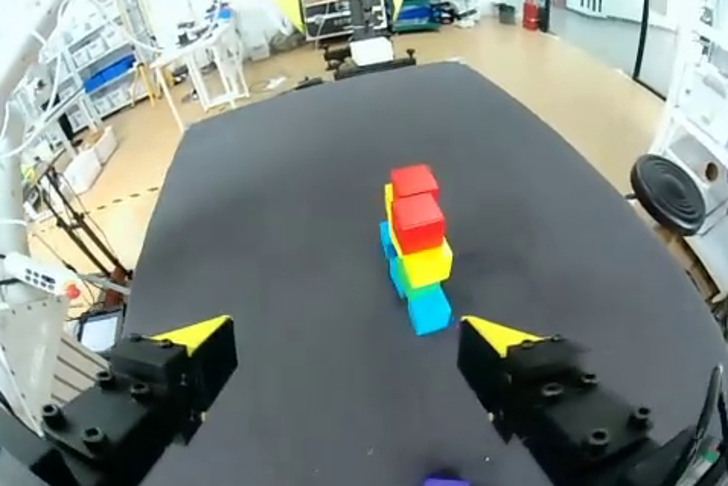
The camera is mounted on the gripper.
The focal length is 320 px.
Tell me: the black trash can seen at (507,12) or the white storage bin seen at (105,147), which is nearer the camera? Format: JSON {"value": "white storage bin"}
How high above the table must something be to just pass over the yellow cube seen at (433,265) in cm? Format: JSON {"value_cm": 8.8}
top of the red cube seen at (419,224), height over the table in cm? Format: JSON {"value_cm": 11.7}
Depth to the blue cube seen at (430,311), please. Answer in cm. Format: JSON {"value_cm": 25.5}
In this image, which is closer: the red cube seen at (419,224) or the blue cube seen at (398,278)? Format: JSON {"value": "red cube"}
